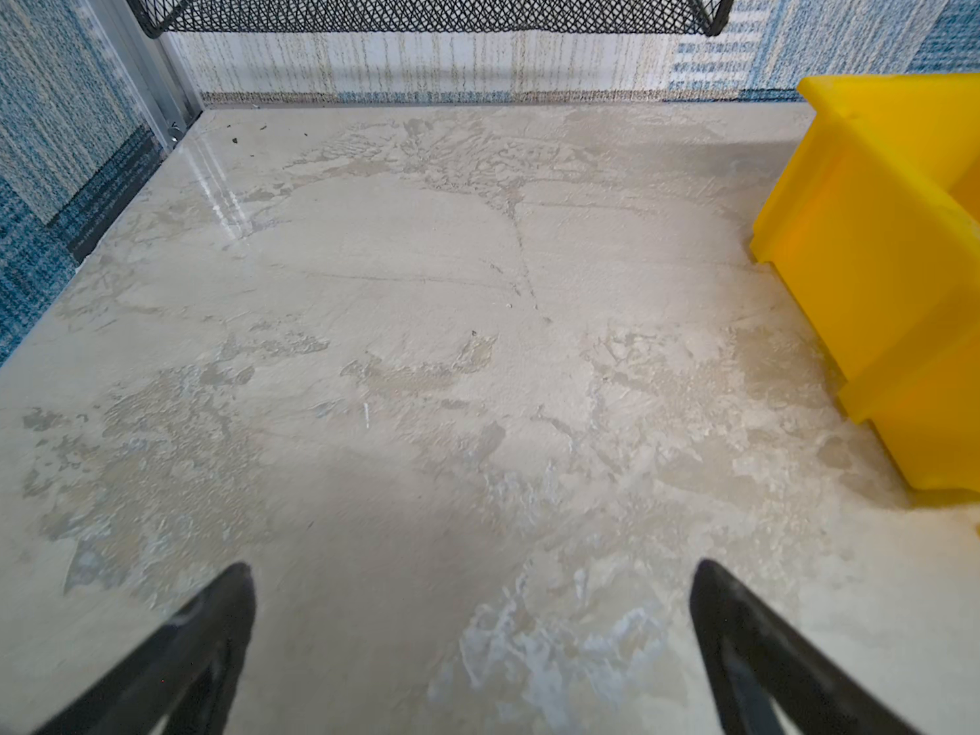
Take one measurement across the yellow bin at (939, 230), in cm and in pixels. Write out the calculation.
True size ≈ 17.3 cm
Opposite edges: (938, 75), (938, 488)
Apparent size = 488 − 75 = 413 px
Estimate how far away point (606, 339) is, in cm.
21.8
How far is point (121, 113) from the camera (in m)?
0.370
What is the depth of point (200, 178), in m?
0.311
